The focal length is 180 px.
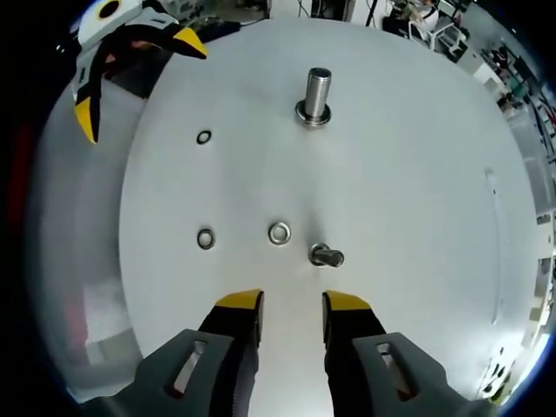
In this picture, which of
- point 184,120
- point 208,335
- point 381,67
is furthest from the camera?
point 381,67

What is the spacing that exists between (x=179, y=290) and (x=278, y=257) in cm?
10.5

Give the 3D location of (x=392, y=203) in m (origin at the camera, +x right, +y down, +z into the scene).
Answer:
(0.107, -0.008, 0.162)

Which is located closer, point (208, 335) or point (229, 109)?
point (208, 335)

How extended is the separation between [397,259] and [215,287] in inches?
6.82

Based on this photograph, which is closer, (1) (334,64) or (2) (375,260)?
(2) (375,260)

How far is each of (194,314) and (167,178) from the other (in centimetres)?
14.5

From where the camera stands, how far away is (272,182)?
0.167 m

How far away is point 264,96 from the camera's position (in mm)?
190

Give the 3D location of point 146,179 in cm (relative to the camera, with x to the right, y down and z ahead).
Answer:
(-16.5, -3.9, 17.3)

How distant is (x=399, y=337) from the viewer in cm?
5.2

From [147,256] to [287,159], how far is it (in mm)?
182

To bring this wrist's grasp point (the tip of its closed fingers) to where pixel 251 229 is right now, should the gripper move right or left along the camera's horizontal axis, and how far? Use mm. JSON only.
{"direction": "left", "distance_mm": 33}

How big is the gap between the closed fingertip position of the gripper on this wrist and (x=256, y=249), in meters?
0.050

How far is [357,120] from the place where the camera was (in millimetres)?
182

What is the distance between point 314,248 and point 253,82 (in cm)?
21.7

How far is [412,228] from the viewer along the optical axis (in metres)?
0.156

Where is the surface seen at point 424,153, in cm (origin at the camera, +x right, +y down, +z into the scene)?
(17.6, -7.4, 17.5)

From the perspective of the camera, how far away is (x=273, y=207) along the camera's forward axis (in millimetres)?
162

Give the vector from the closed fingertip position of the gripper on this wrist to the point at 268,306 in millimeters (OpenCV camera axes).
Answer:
(-17, 20, 19)

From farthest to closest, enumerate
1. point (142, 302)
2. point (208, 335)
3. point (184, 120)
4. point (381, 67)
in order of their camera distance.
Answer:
point (381, 67)
point (184, 120)
point (142, 302)
point (208, 335)

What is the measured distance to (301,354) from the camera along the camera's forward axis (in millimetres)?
134

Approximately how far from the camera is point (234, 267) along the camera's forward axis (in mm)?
152

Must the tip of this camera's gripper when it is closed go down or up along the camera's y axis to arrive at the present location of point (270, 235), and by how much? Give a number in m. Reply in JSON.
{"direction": "up", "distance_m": 0.041}

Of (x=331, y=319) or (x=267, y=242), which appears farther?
(x=267, y=242)

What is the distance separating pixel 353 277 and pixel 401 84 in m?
0.303

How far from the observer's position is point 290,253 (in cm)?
15.4
